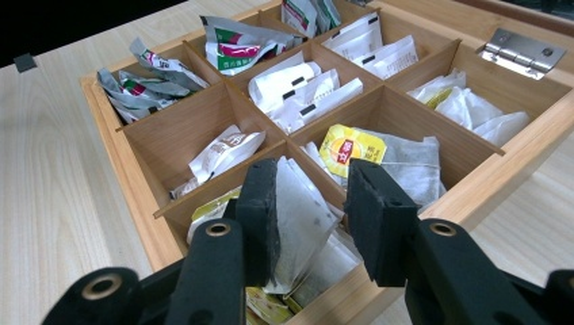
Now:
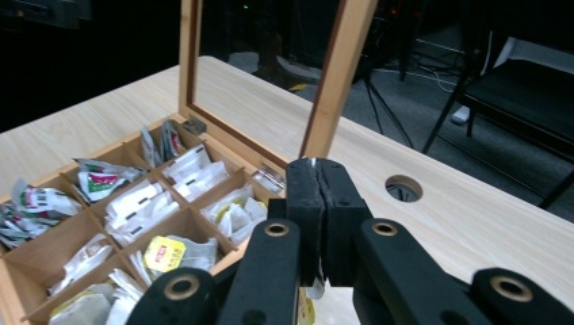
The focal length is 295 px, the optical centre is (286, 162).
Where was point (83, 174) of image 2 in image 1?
[211, 45]
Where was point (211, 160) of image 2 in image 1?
[384, 41]
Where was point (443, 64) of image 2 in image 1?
out of view
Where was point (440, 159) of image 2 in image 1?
out of view
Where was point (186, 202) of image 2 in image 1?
[375, 79]
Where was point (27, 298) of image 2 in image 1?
[156, 191]
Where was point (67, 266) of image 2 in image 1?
[192, 163]
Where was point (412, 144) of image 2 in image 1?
hidden
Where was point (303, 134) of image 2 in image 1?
out of view
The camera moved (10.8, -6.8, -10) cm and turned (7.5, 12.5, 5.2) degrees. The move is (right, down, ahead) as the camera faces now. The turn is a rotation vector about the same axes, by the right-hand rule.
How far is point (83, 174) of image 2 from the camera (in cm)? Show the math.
Match in image 1: (211, 45)
Lens distortion: small
Corrected for the turn = (211, 45) rotated by (-7.5, -12.5, -5.2) degrees = (133, 90)
Shift in y = 90 - 174 = -84 px
Pixels from centre = 90 - 162 = -72 px
Depth = (focal length × move down - pixels from centre × move ahead) / shift = (295 × (-6.8) - (-72) × (-10)) / (-84) = (-2006 - 720) / (-84) = -2726 / (-84) = 32.5 cm
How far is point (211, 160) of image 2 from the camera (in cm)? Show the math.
Match in image 1: (384, 41)
Lens distortion: small
Corrected for the turn = (384, 41) rotated by (-7.5, -12.5, -5.2) degrees = (305, 83)
Shift in x = 305 - 211 = 94 px
Pixels from centre = 305 - 286 = 19 px
Depth = (focal length × move right - pixels from centre × move ahead) / shift = (295 × 10.8 - 19 × (-10)) / 94 = (3186 - (-190)) / 94 = 3376 / 94 = 35.9 cm
